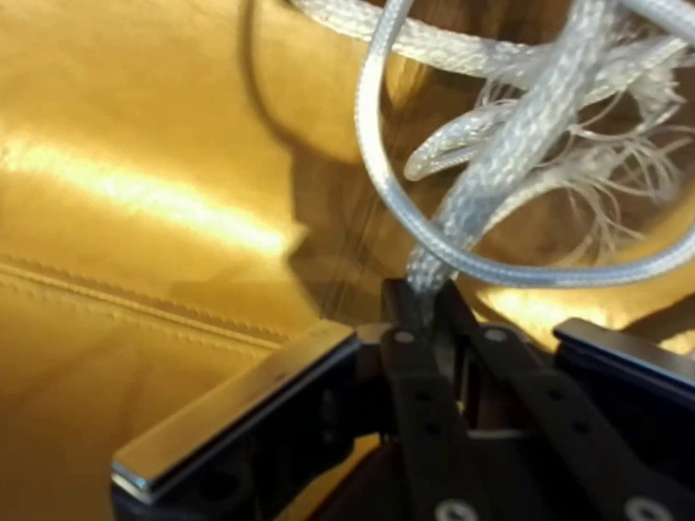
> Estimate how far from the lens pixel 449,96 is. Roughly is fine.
21 centimetres
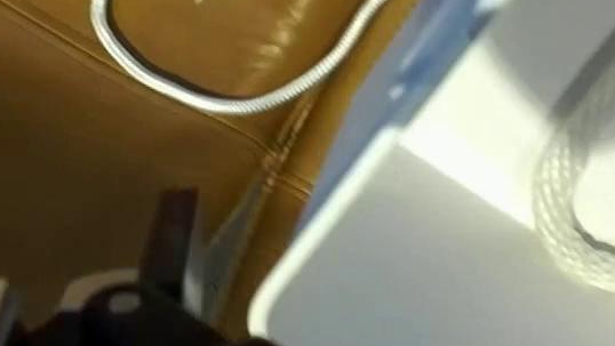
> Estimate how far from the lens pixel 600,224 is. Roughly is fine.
41 centimetres
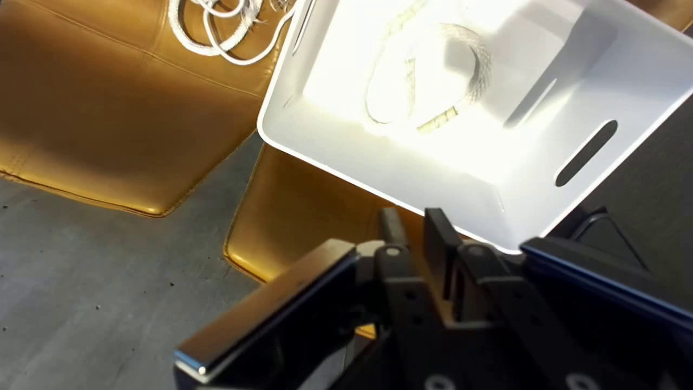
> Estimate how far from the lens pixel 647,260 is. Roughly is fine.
161 centimetres
